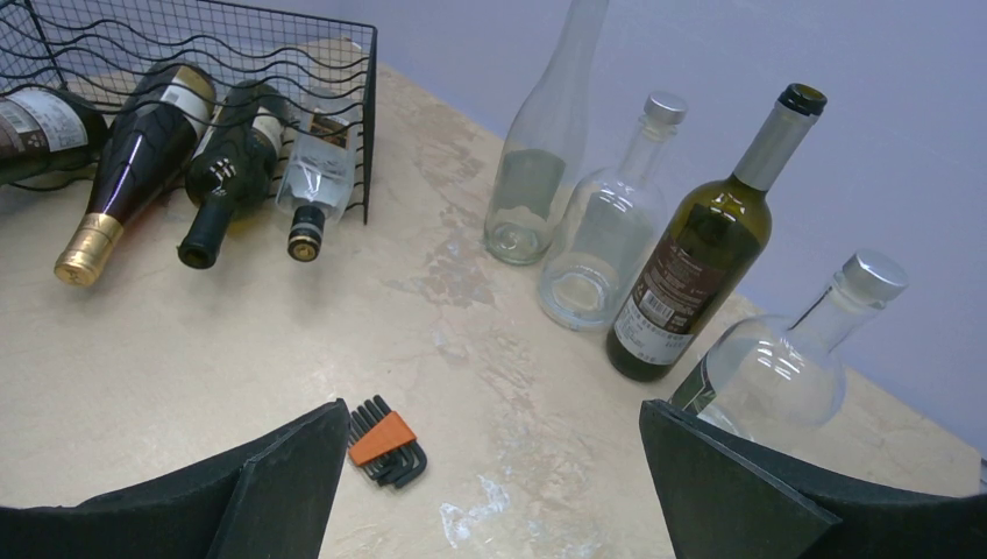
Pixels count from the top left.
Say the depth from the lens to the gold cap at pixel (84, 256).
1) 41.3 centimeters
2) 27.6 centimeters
1
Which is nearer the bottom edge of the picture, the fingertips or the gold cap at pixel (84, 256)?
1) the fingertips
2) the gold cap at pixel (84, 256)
1
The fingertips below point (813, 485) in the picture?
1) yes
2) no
2
